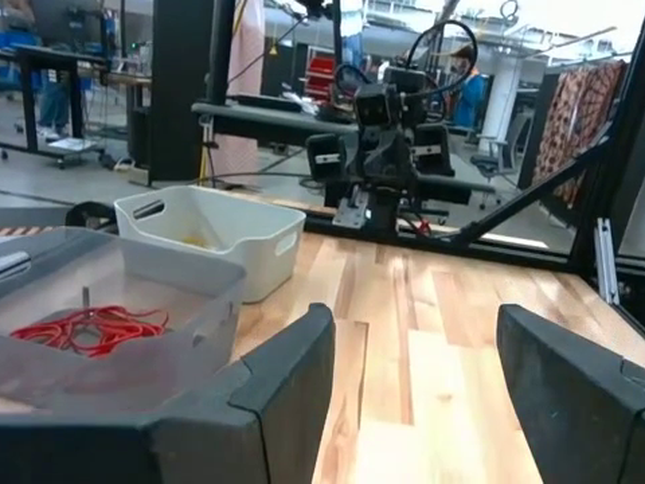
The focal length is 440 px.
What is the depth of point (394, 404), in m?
0.369
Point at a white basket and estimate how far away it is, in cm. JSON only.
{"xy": [174, 217], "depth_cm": 58.9}
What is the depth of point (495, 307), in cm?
58.5
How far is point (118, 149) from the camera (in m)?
4.612
